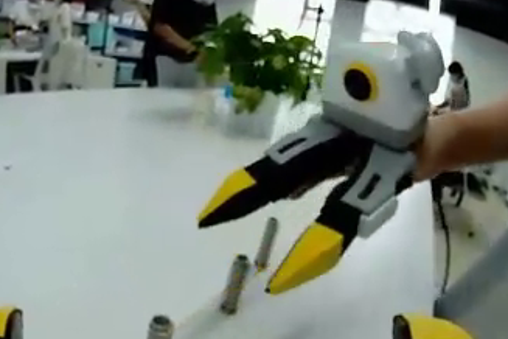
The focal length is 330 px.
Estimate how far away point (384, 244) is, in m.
0.421
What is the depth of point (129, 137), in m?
0.691
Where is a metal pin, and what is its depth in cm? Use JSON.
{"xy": [160, 328], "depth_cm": 17.7}
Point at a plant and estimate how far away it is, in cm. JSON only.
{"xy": [277, 64], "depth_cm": 81.6}
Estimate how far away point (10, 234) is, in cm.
29.9
